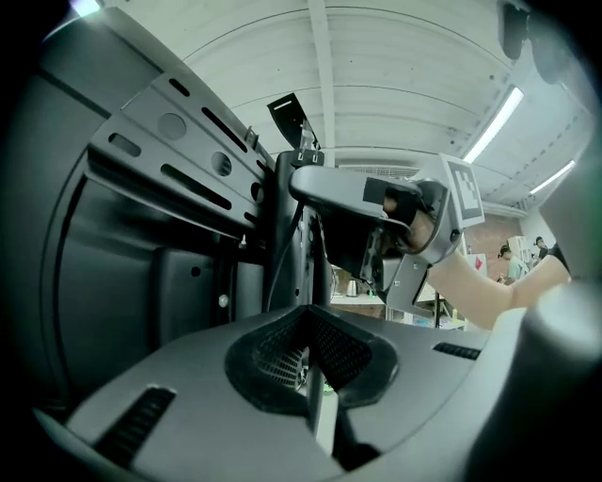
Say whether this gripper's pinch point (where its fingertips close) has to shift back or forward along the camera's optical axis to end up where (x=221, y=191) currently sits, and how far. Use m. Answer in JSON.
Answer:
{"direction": "forward", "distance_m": 0.031}

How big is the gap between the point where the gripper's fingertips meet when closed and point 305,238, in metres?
0.250

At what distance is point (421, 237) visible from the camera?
0.287ft

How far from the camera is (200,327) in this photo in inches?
5.52

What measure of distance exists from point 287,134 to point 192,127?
1.641 ft

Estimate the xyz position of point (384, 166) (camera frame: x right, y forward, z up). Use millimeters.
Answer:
(1121, 1707, 985)

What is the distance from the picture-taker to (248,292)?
0.736 feet

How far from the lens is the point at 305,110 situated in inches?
48.61

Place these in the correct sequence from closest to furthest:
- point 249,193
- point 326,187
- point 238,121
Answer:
1. point 326,187
2. point 249,193
3. point 238,121

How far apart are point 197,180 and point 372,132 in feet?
6.654

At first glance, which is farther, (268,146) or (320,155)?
(268,146)

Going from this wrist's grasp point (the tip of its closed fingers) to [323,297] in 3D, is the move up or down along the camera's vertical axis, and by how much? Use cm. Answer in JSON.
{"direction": "down", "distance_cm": 10.4}

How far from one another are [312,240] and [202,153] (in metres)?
0.332

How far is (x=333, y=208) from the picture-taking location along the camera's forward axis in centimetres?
10.3

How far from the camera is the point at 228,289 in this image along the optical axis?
188 millimetres

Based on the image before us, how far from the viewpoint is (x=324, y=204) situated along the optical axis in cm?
10.3

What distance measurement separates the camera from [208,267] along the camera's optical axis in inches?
6.65

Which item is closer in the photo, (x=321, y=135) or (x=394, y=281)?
(x=394, y=281)

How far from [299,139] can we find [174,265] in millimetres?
606

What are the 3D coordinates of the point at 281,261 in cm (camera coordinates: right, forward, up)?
(-2.7, 17.4, -3.0)

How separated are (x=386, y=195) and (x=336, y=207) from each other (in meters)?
0.040

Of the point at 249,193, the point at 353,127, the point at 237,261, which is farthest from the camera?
the point at 353,127

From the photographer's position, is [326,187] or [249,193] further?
[249,193]

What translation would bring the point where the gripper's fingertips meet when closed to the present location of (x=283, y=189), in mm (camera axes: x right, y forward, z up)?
(-37, 93, 123)

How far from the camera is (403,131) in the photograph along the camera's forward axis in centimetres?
130.5

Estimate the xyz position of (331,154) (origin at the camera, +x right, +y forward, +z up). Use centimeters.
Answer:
(35.7, 164.8, 104.4)

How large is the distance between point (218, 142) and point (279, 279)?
0.182 metres
